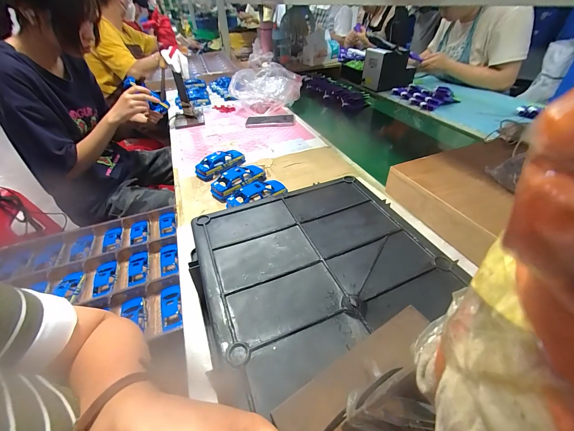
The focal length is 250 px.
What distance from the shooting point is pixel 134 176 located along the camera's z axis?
3.379ft

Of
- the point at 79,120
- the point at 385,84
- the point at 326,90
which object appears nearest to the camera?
the point at 79,120

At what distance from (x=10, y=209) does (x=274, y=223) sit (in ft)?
4.546

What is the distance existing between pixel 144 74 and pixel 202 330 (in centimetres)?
145.1

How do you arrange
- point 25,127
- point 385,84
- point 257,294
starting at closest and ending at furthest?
point 257,294 < point 25,127 < point 385,84

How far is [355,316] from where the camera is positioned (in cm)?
24.9

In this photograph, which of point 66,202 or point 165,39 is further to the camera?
point 66,202

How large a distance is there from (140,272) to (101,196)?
1.325ft

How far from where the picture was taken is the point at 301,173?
2.094 ft

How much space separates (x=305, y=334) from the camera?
0.778 feet

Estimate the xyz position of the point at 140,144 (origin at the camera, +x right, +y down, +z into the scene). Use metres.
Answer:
(-0.920, -0.447, 1.571)

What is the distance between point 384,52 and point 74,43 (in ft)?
3.580

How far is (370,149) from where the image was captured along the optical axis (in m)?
1.531

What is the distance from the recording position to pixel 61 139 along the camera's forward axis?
0.763m

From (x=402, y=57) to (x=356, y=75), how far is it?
0.233m

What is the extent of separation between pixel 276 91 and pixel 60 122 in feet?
2.238

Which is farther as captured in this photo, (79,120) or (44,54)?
(79,120)

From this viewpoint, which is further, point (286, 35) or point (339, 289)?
point (286, 35)

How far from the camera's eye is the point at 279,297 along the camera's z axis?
26.7cm

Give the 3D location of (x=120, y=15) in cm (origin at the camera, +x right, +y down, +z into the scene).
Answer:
(-93.3, -112.0, 140.2)

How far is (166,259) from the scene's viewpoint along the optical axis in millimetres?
689

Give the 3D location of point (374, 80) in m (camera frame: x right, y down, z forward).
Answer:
(0.410, -0.633, 1.176)

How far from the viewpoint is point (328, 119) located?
122.9 centimetres
